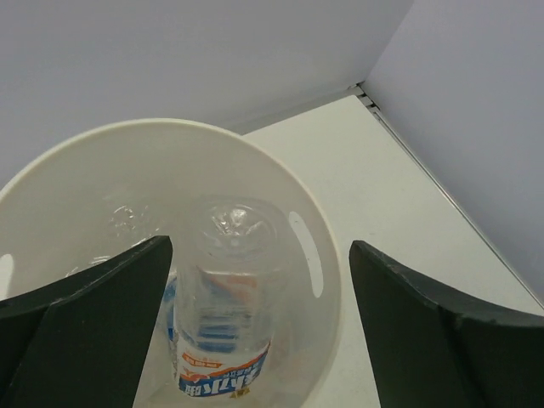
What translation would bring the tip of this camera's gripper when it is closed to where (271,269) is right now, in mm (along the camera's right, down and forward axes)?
(6, 27, 95)

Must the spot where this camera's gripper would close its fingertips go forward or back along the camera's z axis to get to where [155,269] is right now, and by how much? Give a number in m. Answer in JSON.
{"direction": "back", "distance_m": 0.018}

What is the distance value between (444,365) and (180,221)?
0.232 metres

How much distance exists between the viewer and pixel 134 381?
0.113 m

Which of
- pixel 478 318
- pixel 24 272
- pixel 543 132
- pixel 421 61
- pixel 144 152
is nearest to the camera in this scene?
pixel 478 318

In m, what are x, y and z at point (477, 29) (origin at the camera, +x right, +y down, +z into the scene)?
(0.315, -0.271, 0.502)

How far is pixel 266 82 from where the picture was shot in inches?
19.94

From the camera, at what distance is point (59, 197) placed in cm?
20.1

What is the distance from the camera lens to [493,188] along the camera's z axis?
57.5cm

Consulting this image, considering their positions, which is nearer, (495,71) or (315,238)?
(315,238)

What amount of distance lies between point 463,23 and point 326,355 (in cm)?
56.4

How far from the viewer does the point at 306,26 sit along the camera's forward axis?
45.0cm

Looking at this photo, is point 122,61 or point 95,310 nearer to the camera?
point 95,310

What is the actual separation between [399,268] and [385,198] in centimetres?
48.3

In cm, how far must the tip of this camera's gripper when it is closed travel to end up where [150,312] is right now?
5.2

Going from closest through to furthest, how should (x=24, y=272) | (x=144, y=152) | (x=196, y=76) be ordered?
1. (x=24, y=272)
2. (x=144, y=152)
3. (x=196, y=76)

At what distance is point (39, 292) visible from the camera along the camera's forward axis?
0.278 feet

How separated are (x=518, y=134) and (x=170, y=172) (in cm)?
54.0

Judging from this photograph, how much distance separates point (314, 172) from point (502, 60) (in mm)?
323

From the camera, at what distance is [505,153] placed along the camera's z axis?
0.539 m

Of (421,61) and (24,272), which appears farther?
(421,61)

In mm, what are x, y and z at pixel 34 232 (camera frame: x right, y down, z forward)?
(-137, 14, 192)

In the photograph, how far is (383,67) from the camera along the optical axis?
656mm

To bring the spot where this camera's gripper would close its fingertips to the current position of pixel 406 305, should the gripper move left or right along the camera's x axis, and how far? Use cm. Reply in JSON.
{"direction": "right", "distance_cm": 4.1}

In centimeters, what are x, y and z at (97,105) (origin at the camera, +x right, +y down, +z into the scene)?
(-19.1, -11.3, 36.6)

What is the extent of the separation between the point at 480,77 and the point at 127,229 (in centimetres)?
56.4

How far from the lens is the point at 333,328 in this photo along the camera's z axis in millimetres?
186
